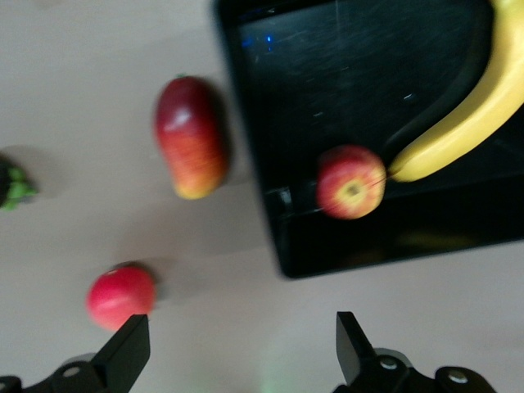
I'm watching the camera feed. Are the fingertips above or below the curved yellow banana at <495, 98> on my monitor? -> below
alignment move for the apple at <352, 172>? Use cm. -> right 9.2, up 7.6
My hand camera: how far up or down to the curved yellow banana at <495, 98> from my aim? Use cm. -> up 13.7
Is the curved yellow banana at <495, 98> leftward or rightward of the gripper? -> right
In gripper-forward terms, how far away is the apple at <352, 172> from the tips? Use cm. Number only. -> 13.7
